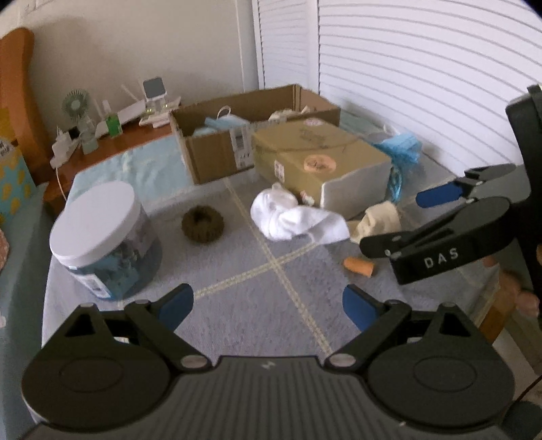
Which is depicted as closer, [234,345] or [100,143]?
[234,345]

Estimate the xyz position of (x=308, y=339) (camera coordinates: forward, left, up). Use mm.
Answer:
(170, -30, -81)

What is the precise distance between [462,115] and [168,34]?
0.95 meters

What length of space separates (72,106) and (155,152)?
0.46 m

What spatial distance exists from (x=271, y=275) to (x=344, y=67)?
48.1cm

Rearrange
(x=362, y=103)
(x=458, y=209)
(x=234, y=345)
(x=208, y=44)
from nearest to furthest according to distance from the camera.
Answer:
1. (x=458, y=209)
2. (x=234, y=345)
3. (x=362, y=103)
4. (x=208, y=44)

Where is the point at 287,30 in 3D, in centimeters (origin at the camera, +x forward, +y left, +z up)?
(60.0, -5.9, 60.7)

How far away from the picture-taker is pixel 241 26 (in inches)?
29.46

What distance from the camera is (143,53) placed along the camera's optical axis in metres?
0.68

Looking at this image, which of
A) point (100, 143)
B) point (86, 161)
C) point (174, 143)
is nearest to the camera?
point (174, 143)

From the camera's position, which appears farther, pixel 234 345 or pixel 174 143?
pixel 174 143

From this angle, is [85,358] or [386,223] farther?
[386,223]

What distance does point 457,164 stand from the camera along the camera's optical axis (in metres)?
0.31

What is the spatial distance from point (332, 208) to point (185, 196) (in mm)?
180

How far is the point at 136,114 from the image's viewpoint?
70.6 cm

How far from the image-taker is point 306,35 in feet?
1.77

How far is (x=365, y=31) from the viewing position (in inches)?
13.48

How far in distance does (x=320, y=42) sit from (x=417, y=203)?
466mm

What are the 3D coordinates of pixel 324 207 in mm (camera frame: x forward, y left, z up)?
(215, -49, 18)

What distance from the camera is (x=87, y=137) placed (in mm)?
592

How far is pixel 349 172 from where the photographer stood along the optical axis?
20.9 centimetres

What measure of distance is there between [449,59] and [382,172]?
0.799 ft

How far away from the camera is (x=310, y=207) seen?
212 millimetres
